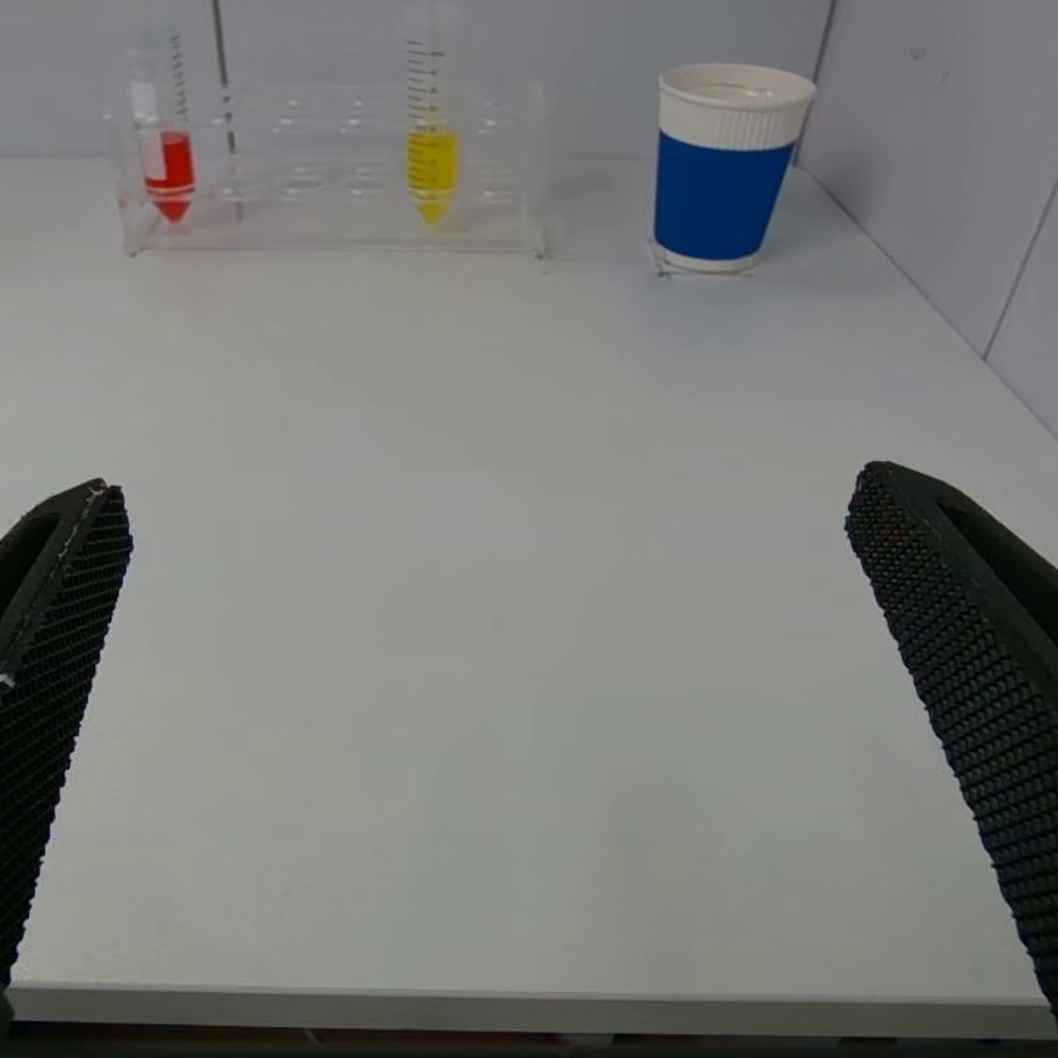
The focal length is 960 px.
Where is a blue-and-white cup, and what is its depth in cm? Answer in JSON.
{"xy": [732, 108], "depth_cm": 45.8}
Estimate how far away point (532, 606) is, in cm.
31.4
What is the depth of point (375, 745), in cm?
27.0
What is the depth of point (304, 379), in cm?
43.1
